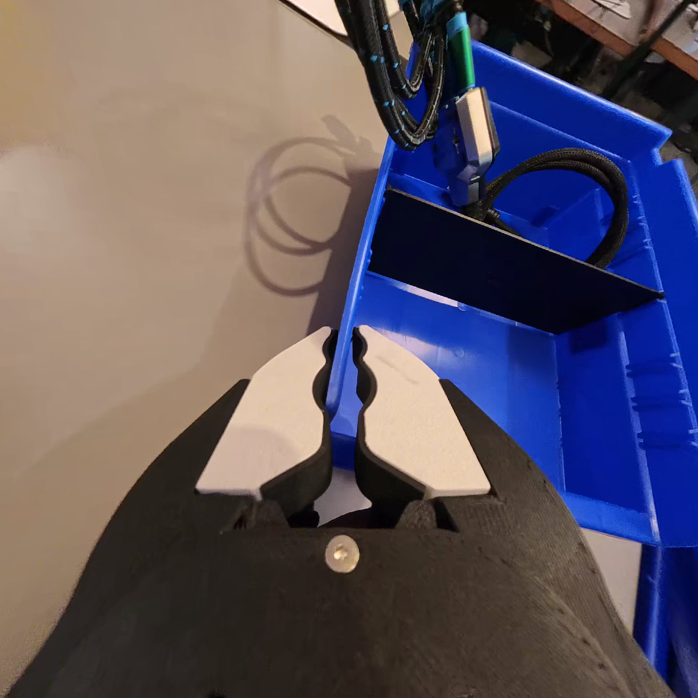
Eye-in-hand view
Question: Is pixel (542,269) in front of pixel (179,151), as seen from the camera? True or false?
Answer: True

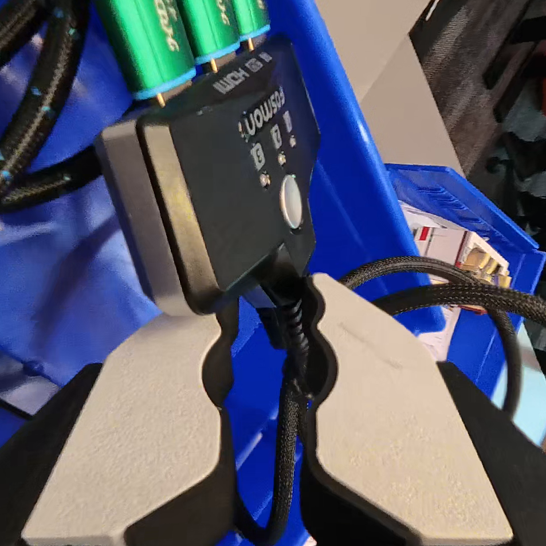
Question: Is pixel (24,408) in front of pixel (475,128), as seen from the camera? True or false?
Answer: True

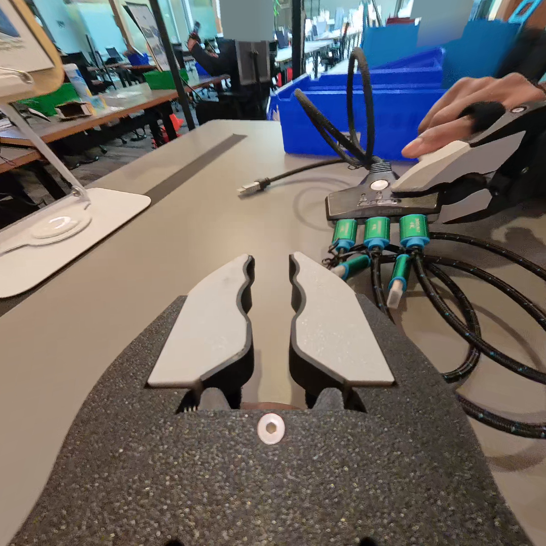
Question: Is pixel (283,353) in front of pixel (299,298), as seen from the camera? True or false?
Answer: False

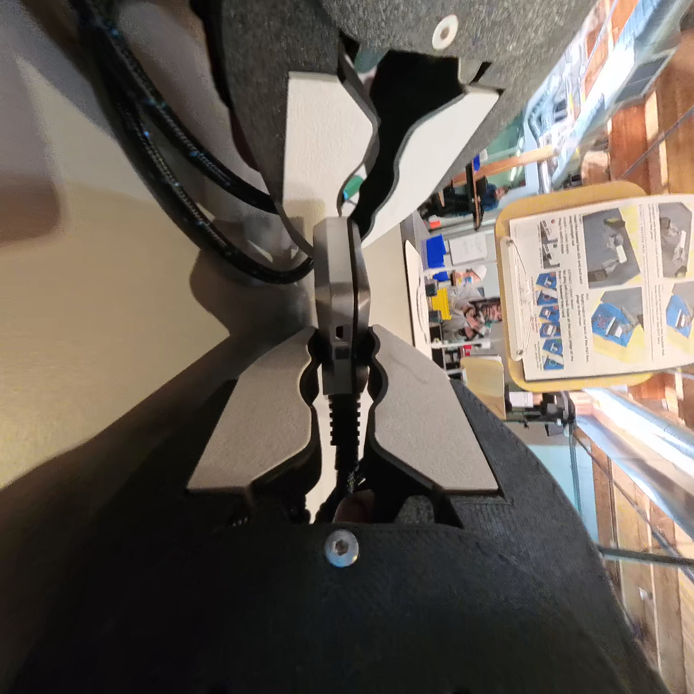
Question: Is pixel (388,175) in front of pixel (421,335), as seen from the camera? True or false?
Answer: True

